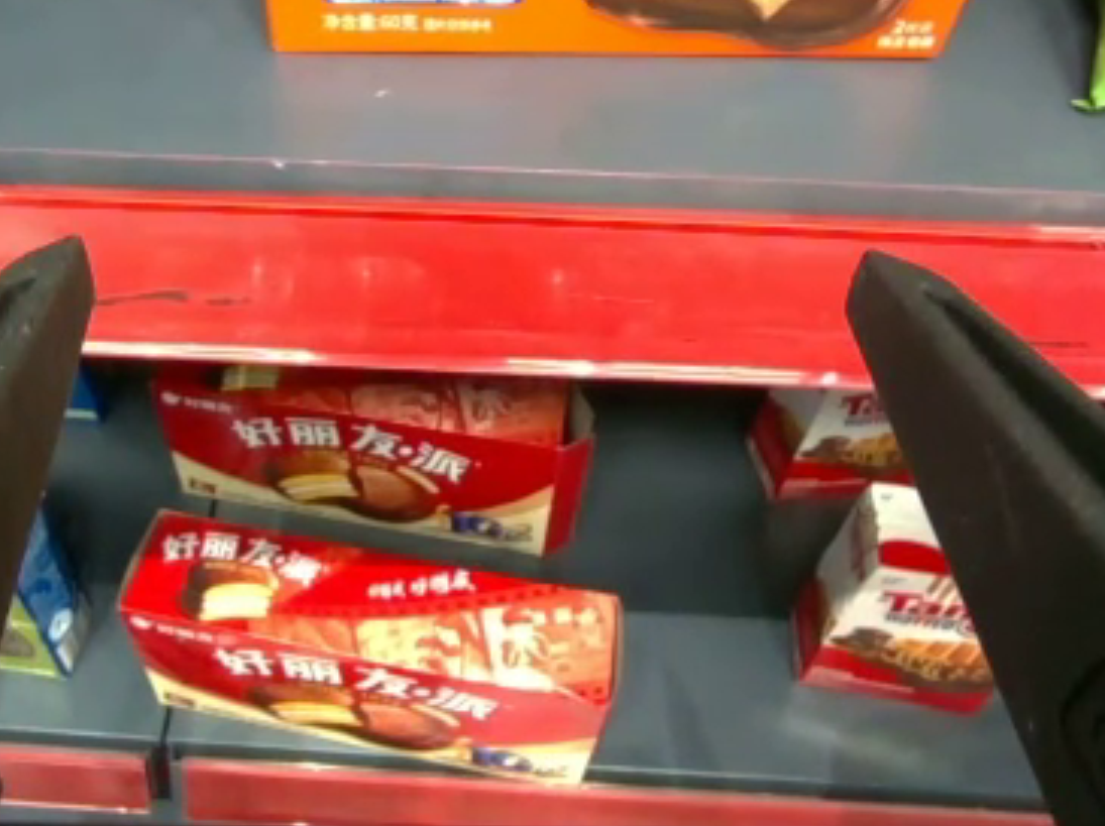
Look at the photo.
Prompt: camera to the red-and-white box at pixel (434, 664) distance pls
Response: ~48 cm

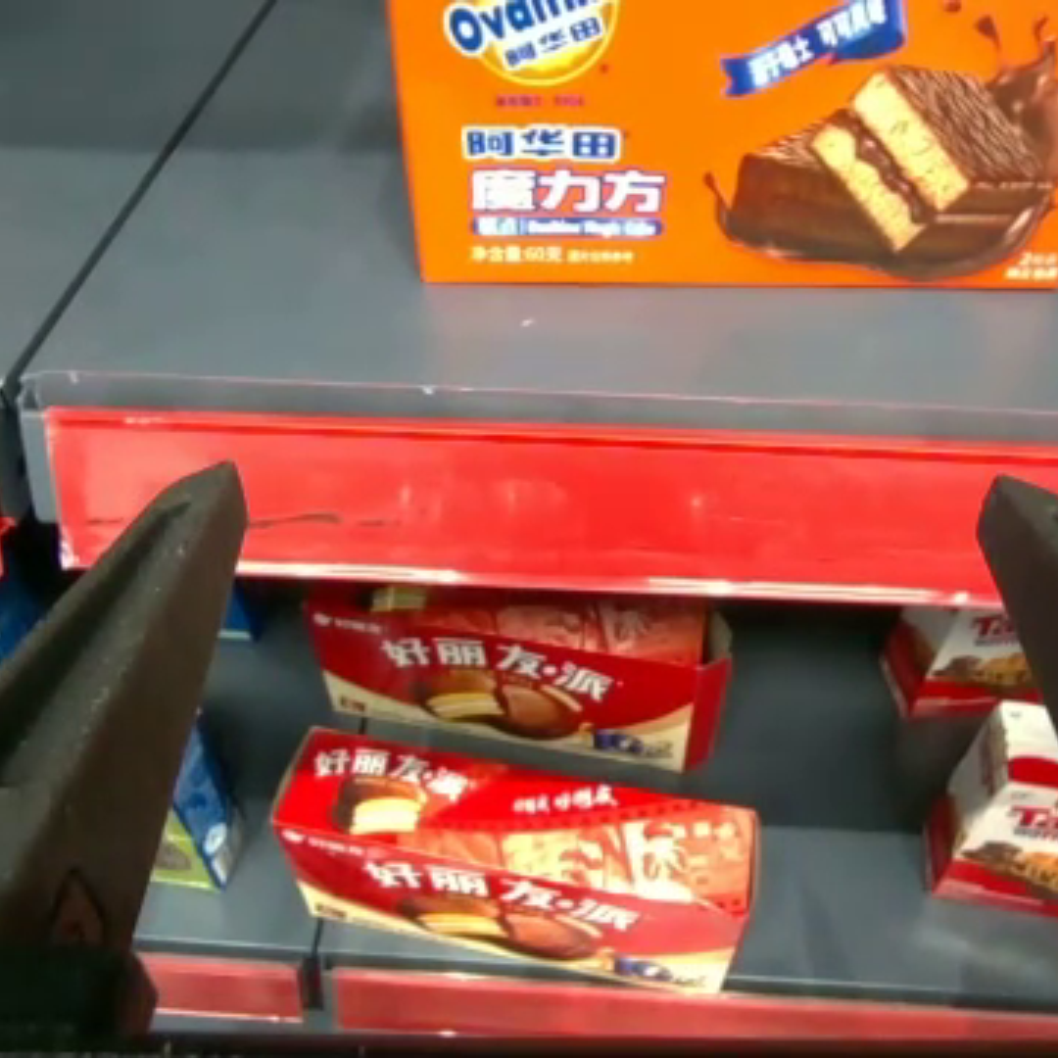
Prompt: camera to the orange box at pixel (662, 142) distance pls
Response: ~24 cm

